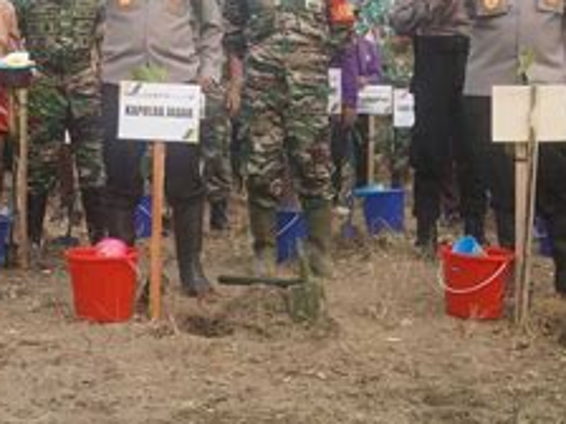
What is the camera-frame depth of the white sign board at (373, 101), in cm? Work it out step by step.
Edges: (357, 99), (393, 99)
Physical size parallel to the image plane ~ 26.3 cm
Apparent size = 393 - 357 = 36 px
Focal length ~ 1110 px
Distance = focal length * physical size / apparent size = 1110 * 26.3 / 36 = 810.9 cm
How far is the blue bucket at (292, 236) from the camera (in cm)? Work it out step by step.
Edges: (289, 208), (289, 263)
Physical size parallel to the image plane ~ 34.2 cm
Apparent size = 263 - 208 = 55 px
Distance = focal length * physical size / apparent size = 1110 * 34.2 / 55 = 690.2 cm
